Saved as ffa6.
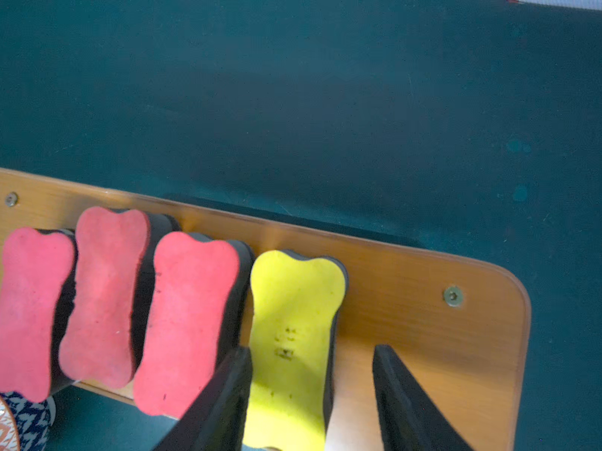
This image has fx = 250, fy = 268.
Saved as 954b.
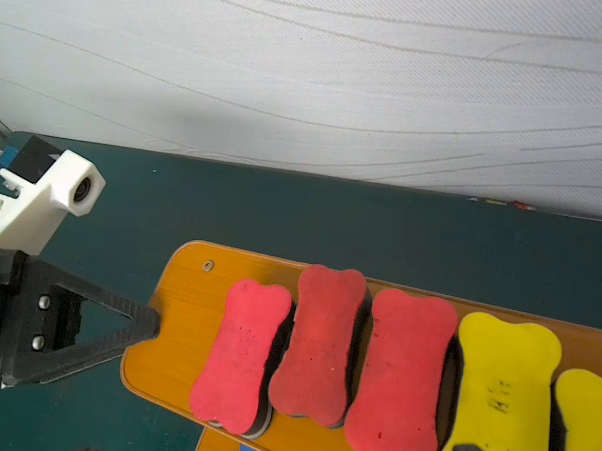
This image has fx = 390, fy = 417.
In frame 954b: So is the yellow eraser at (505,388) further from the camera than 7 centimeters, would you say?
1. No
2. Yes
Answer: 2. Yes
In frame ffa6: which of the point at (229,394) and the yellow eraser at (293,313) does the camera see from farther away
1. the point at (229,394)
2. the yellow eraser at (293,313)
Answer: 2. the yellow eraser at (293,313)
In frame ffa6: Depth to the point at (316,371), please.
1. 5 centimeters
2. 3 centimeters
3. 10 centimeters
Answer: 3. 10 centimeters
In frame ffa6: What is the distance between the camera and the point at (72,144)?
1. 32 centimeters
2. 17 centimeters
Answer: 1. 32 centimeters
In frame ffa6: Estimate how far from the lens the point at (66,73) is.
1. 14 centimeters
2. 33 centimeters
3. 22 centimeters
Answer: 2. 33 centimeters
